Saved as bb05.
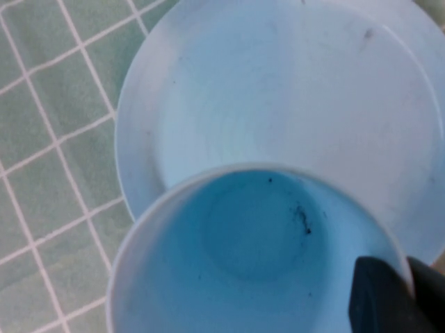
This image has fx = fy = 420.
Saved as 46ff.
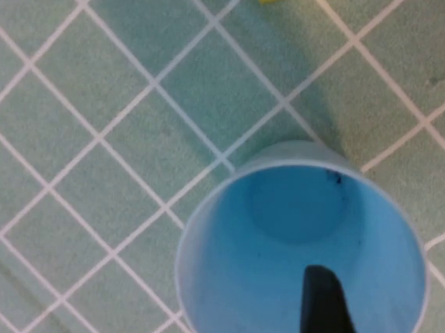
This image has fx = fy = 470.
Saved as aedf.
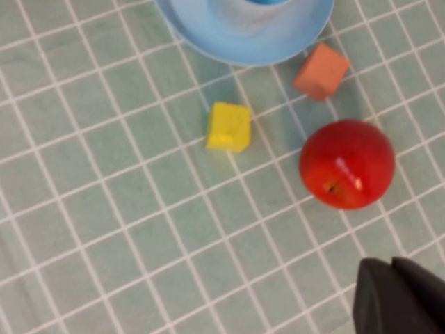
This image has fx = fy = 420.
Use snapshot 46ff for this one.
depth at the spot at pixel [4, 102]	0.245 m
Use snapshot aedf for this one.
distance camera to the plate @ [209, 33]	0.410 m
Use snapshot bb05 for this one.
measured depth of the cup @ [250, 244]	0.217 m
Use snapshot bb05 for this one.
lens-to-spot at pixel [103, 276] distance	0.252 m
